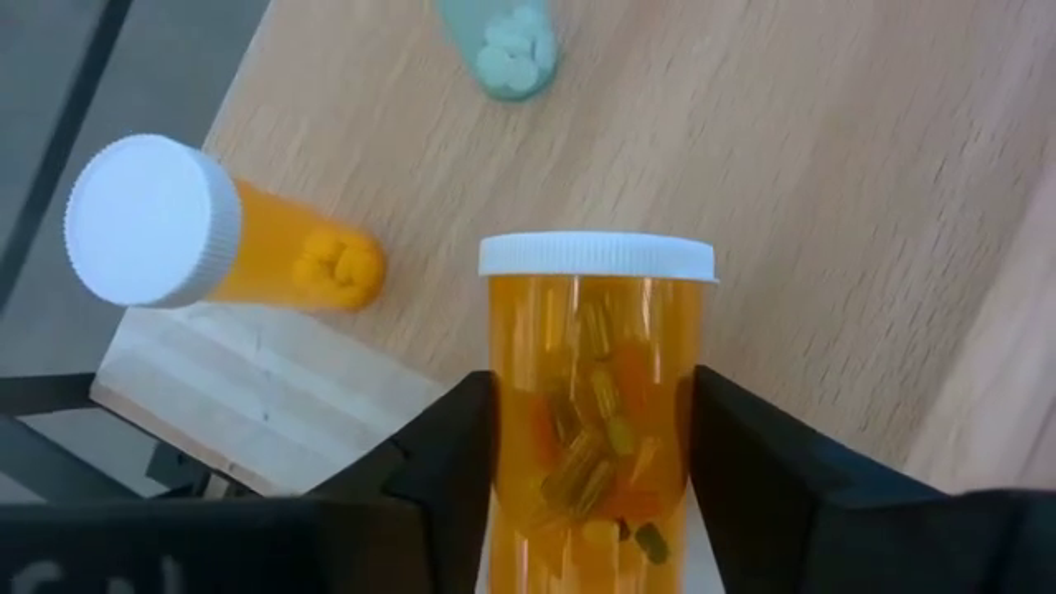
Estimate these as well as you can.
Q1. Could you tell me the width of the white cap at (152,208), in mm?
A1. 27 millimeters

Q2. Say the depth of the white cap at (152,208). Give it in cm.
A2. 8.0 centimeters

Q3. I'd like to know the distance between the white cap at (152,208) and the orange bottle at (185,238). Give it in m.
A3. 0.007 meters

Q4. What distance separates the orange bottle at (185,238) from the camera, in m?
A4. 0.079 meters

